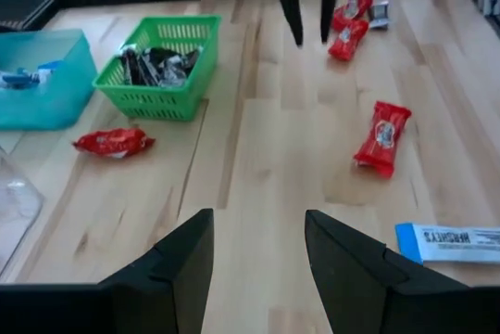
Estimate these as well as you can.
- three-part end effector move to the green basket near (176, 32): Left 0.089 meters / up 0.091 meters / forward 0.351 meters.
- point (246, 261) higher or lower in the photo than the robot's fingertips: Lower.
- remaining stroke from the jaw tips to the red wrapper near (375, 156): 0.170 meters.
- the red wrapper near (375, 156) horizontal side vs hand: Right.
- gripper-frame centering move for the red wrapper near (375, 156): Right 0.122 meters / down 0.028 meters.
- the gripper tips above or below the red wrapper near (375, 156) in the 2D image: Below.
